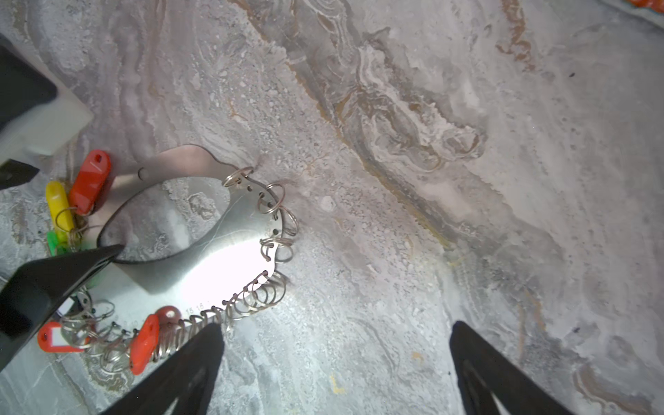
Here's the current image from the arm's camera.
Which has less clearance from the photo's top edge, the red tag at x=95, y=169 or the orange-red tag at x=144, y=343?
The red tag
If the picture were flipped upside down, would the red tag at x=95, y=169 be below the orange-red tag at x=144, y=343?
Yes
